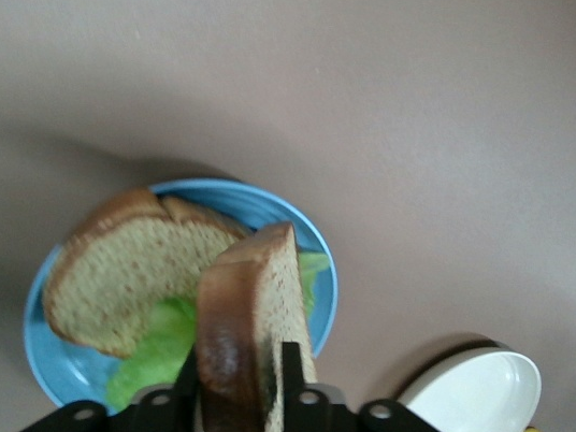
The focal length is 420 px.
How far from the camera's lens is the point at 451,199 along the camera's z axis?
0.342 meters

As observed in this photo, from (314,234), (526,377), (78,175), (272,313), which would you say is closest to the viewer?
(272,313)

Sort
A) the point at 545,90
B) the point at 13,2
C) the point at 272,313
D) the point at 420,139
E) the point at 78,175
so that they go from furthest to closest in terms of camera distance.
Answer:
the point at 545,90 > the point at 420,139 > the point at 78,175 > the point at 13,2 > the point at 272,313

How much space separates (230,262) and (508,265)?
35.5 cm

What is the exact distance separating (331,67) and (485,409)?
43.0 centimetres

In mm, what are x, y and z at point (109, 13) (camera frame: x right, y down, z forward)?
(-92, -104, 207)

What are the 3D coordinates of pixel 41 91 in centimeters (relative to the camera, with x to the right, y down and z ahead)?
(-12.9, -6.5, 21.0)

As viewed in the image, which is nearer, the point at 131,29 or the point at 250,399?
the point at 250,399

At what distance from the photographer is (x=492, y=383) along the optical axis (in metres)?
0.462

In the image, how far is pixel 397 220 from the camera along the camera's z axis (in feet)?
1.083

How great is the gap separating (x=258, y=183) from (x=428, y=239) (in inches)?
6.31

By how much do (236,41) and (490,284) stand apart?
32.3 cm

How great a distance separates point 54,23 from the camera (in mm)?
200

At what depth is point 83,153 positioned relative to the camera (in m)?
0.229

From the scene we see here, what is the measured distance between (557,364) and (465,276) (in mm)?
234

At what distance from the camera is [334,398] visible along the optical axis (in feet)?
0.401

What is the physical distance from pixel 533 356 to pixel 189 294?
424 mm

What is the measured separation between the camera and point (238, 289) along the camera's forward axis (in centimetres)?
12.0

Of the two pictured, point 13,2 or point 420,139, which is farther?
point 420,139

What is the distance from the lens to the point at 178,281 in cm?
24.1

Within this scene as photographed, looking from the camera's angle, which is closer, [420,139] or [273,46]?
[273,46]

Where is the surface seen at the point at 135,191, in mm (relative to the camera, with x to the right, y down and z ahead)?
(-80, -13, 216)

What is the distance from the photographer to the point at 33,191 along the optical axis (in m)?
0.228
